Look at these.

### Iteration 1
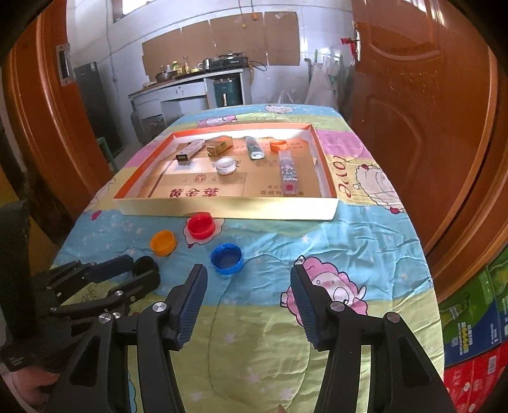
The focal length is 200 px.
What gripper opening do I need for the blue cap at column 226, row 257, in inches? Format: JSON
{"answer_in": 1.2}

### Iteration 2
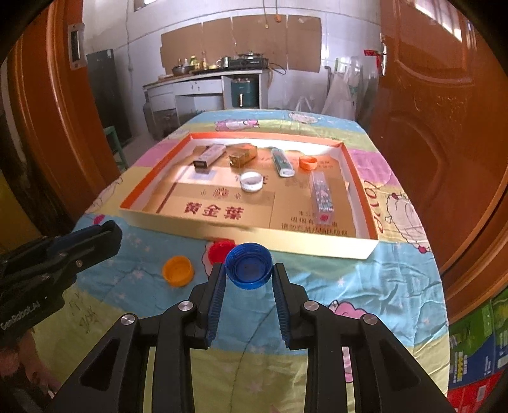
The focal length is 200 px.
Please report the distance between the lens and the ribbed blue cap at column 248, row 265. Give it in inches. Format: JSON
{"answer_in": 4.9}
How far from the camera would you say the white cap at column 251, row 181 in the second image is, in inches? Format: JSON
{"answer_in": 10.0}
